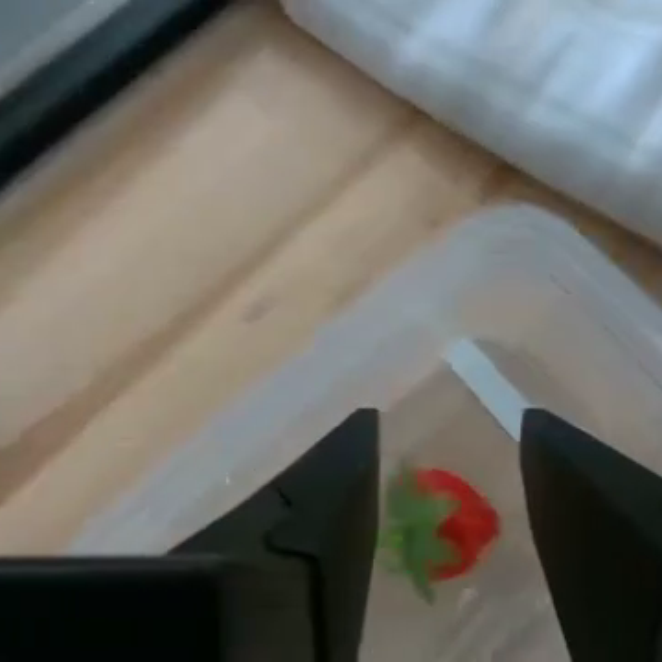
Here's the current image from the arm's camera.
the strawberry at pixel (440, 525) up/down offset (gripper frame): 56 millimeters down.
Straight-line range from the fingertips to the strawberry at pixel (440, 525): 74 millimeters.
